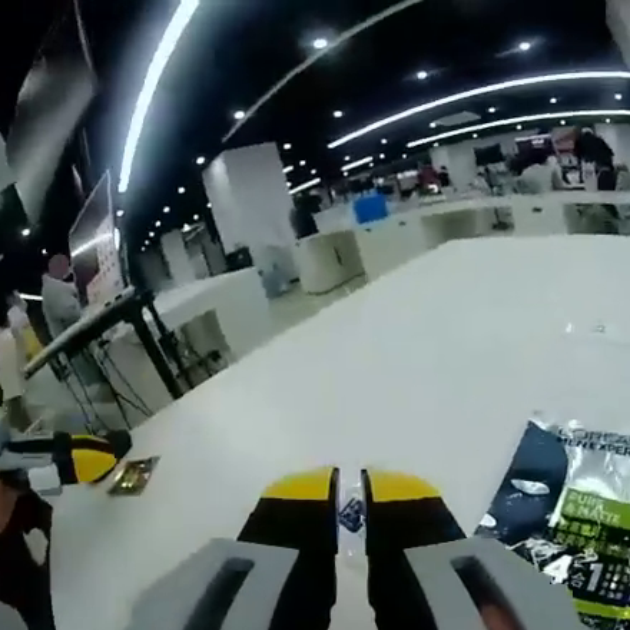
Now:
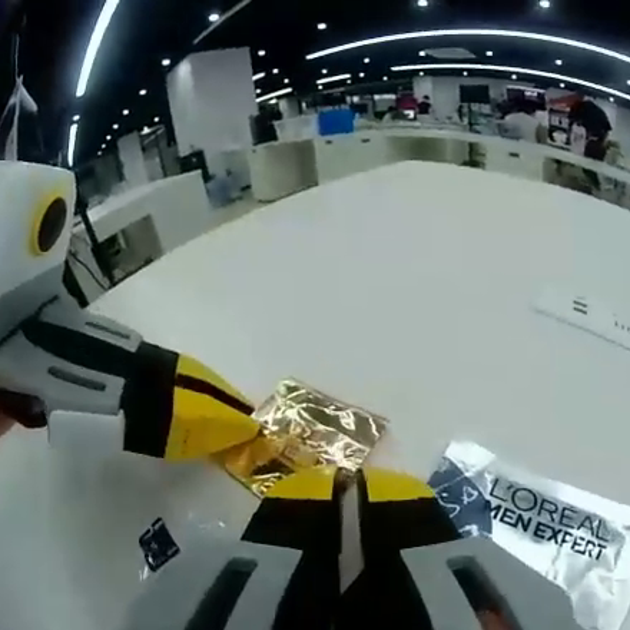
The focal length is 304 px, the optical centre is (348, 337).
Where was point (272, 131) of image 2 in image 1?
[312, 223]
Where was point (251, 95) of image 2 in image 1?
[284, 188]
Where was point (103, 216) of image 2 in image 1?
[164, 312]
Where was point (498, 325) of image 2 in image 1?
[547, 355]
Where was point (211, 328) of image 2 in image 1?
[346, 388]
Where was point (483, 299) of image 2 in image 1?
[533, 341]
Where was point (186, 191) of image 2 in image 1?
[241, 288]
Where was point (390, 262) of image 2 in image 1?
[464, 329]
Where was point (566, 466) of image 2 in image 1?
[605, 421]
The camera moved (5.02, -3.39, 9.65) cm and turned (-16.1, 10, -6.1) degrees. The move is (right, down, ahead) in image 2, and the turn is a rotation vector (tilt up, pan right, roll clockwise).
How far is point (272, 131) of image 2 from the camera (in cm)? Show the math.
Match in image 1: (312, 223)
Lens distortion: too large to triangulate
Depth ≈ 273.6 cm
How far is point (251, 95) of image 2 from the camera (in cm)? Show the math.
Match in image 1: (284, 188)
Lens distortion: too large to triangulate
Depth ≈ 319.9 cm
